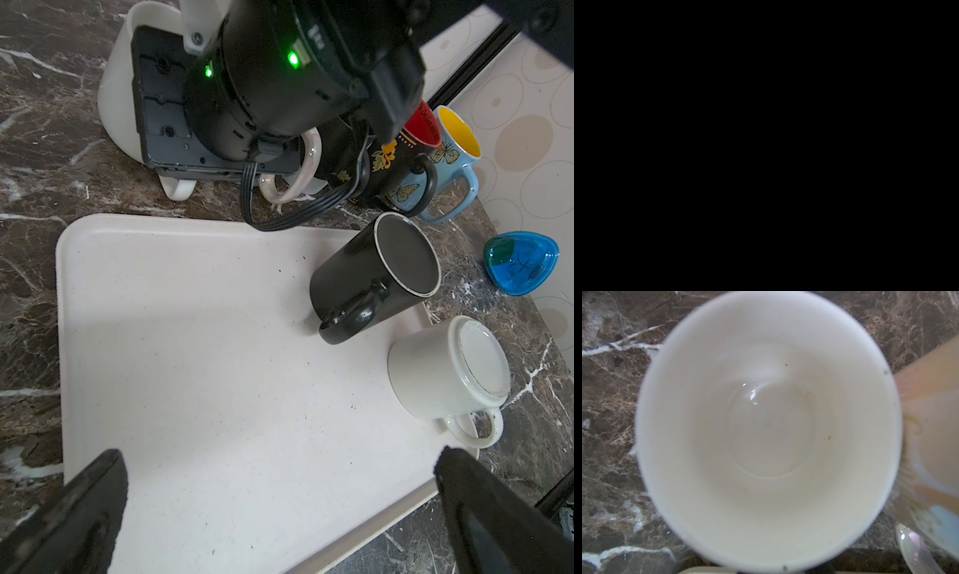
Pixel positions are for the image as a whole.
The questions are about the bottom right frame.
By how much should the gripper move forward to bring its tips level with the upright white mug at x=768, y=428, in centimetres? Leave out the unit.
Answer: 3.9
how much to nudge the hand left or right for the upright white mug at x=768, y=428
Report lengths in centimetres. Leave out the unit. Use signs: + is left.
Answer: +1.1
